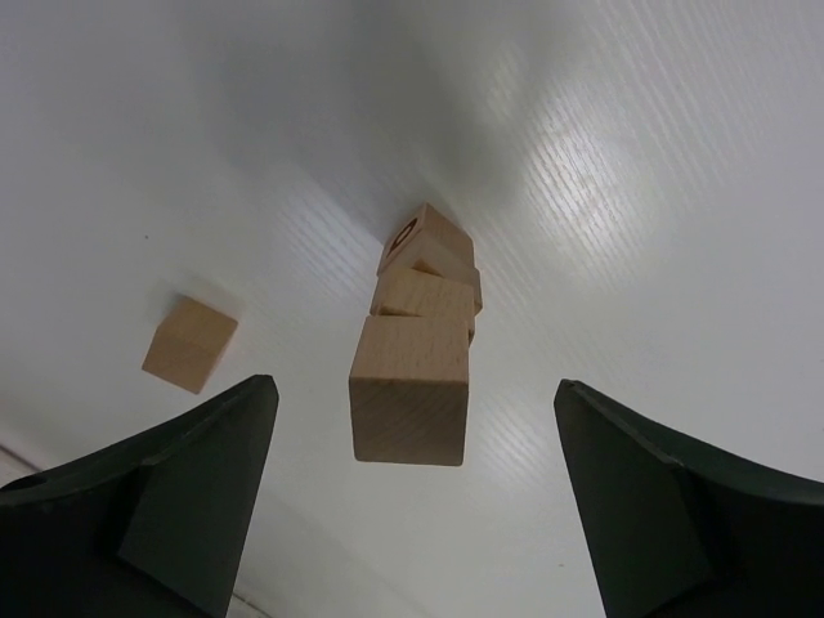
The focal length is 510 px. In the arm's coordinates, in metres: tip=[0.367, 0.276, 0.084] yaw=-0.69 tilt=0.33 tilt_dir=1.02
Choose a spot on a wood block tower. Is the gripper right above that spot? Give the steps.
Wood block tower: pixel (410, 367)
Going straight down, the gripper lands at: (411, 388)
Gap right in the image ≈ 0.001 m
Gap up in the image ≈ 0.016 m
Image right, in the arm's axes = (cos(yaw), sin(yaw)) = (cos(-0.69), sin(-0.69)) = (0.771, -0.637)
Image up, in the arm's axes = (-sin(yaw), cos(yaw)) = (0.637, 0.771)
Move = gap right × image right + gap up × image up = 0.001 × (0.771, -0.637) + 0.016 × (0.637, 0.771) = (0.011, 0.012) m
New position = tip + move = (0.367, 0.276) + (0.011, 0.012) = (0.378, 0.288) m
Length of the move = √(0.011² + 0.012²) = 0.016 m
Lined up (within 0.02 m)? 0.016 < 0.02, so yes
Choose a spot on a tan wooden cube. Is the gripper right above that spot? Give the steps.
Tan wooden cube: pixel (428, 222)
Going straight down, the gripper lands at: (411, 388)
Gap right in the image ≈ 0.003 m
Gap up in the image ≈ 0.022 m
Image right, in the arm's axes = (cos(yaw), sin(yaw)) = (cos(-0.69), sin(-0.69)) = (0.771, -0.637)
Image up, in the arm's axes = (-sin(yaw), cos(yaw)) = (0.637, 0.771)
Move = gap right × image right + gap up × image up = 0.003 × (0.771, -0.637) + 0.022 × (0.637, 0.771) = (0.016, 0.015) m
New position = tip + move = (0.367, 0.276) + (0.016, 0.015) = (0.383, 0.291) m
Length of the move = √(0.016² + 0.015²) = 0.022 m
Lined up (within 0.02 m)? 0.022 ≥ 0.02, so no
